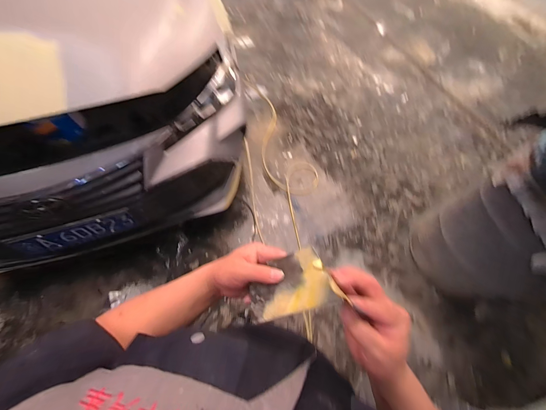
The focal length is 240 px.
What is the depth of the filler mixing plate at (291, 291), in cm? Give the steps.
Edge pixels: (250, 305), (328, 277)
Physical size ≈ 10.7 cm
Size in pixels = √((328 - 250)² + (305 - 277)²) = 83 px
Distance from the camera = focal length · physical size / size in pixels = 240 · 10.7 / 83 = 30.9 cm
